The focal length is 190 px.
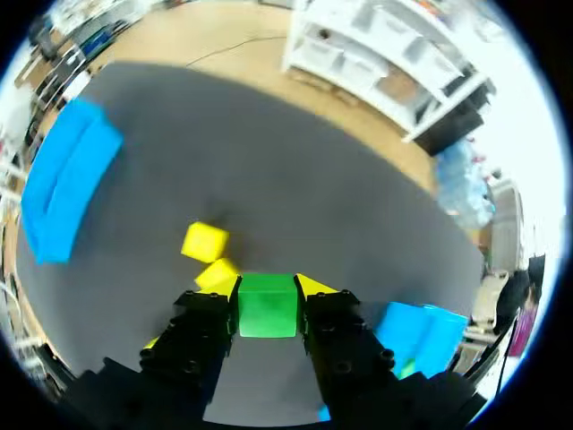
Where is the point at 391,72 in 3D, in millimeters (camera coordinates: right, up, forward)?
(788, 928, 842)

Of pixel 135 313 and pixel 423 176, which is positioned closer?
pixel 135 313

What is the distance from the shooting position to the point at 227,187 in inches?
8.08

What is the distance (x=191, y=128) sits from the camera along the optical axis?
0.215 m

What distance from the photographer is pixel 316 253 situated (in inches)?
7.93

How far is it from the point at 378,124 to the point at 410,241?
124.8 centimetres

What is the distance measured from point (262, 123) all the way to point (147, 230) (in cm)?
19.5

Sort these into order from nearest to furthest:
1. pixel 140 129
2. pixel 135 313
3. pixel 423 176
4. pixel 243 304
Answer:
pixel 243 304
pixel 135 313
pixel 140 129
pixel 423 176

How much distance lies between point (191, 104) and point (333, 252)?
27.4cm

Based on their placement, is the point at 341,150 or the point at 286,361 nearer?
the point at 286,361

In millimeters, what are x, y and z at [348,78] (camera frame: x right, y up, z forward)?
(493, 878, 978)

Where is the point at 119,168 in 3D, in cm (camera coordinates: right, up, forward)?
(-21.5, 5.6, 19.2)

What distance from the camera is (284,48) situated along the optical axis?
1.214m

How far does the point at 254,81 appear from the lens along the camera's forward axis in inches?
43.13

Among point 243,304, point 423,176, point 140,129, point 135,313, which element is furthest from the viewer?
point 423,176

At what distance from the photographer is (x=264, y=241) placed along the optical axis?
0.198 metres

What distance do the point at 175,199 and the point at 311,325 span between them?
192mm

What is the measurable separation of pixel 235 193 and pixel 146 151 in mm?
141

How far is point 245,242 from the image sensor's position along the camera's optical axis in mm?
196

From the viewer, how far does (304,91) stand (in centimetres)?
111.2

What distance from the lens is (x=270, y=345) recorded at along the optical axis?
0.571 feet

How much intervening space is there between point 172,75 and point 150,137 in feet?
0.454

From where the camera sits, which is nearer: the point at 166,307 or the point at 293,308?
the point at 293,308
